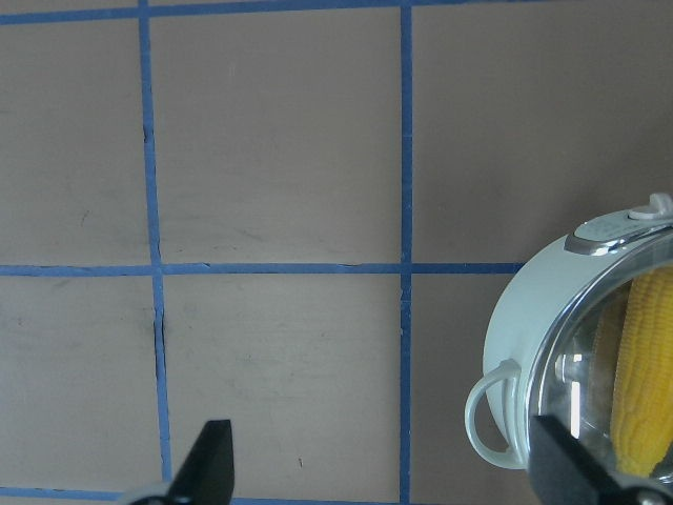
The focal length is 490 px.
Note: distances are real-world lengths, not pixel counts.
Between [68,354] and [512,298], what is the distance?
0.43 m

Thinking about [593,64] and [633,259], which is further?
[593,64]

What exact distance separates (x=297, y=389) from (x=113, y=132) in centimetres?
30.2

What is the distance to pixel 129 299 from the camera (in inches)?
18.70

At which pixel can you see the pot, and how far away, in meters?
[525, 315], 0.355 meters

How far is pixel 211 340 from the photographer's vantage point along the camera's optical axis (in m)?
0.47

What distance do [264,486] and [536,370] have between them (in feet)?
1.01

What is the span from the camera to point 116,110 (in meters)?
0.46

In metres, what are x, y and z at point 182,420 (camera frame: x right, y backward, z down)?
(-0.158, -0.484, 0.168)

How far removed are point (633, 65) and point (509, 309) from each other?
0.788ft

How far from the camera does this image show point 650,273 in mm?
356

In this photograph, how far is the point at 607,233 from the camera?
1.119ft

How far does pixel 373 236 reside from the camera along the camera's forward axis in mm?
450

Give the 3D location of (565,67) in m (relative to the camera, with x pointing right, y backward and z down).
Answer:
(0.195, -0.422, -0.160)

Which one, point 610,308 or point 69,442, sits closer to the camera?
point 610,308

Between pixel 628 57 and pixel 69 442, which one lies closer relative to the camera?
pixel 628 57

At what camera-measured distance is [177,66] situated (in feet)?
1.47

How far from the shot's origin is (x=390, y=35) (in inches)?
16.97
